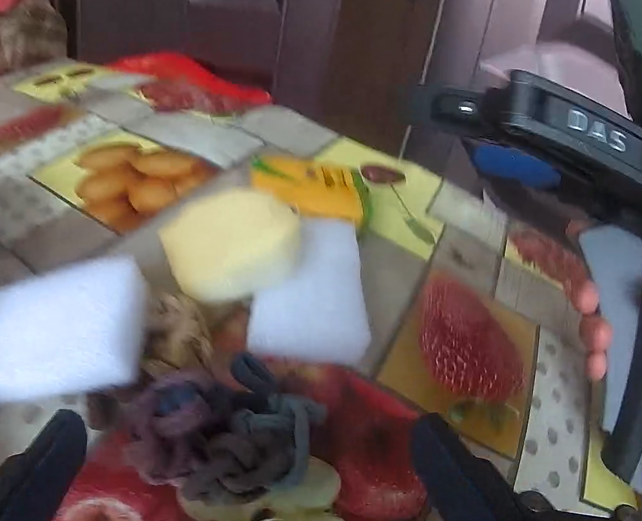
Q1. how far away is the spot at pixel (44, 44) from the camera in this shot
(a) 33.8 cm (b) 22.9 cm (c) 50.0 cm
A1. (c)

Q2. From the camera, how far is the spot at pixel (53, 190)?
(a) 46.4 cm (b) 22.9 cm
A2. (b)

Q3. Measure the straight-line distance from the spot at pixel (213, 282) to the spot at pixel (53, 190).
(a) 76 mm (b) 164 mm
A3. (b)

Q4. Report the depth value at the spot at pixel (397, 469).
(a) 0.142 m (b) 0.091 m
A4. (a)

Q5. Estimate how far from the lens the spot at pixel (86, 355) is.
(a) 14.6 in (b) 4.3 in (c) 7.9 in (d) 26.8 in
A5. (b)

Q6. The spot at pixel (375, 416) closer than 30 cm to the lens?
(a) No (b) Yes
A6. (b)

